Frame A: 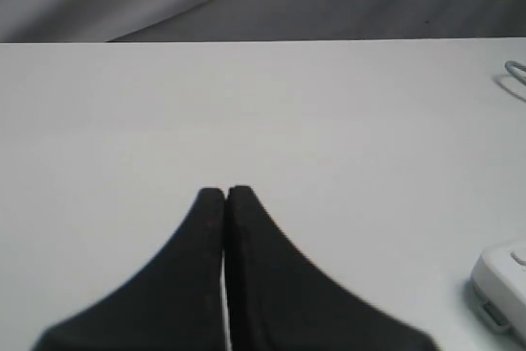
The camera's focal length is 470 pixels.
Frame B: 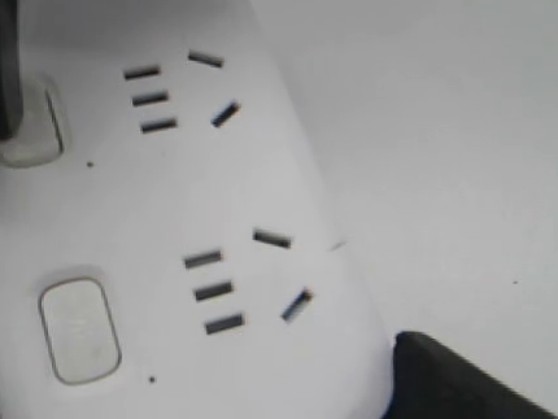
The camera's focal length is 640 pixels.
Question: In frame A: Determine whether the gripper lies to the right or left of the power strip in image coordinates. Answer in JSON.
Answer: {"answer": "left"}

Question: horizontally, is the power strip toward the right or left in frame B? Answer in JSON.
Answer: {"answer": "left"}

